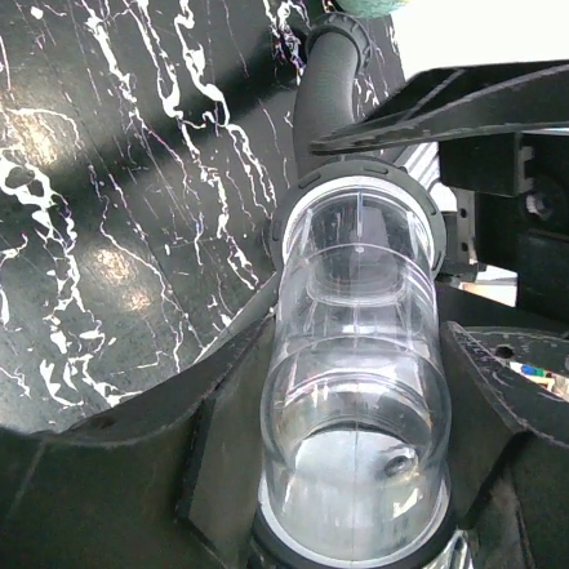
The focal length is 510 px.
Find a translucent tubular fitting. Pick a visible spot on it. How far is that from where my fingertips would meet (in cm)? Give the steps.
Where the fingertips would meet: at (354, 329), depth: about 14.9 cm
Translucent tubular fitting: at (354, 492), depth: about 10.3 cm
Forward = object depth - fingertip depth = 10.3 - 14.9 = -4.6 cm
Right of the fingertips: about 0.1 cm
Down from the fingertips: about 2.8 cm
Distance = sqrt(forward^2 + right^2 + down^2) = sqrt((-4.6)^2 + 0.1^2 + 2.8^2) = 5.4 cm
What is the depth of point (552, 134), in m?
0.224
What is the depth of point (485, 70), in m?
0.218
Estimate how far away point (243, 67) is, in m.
0.444
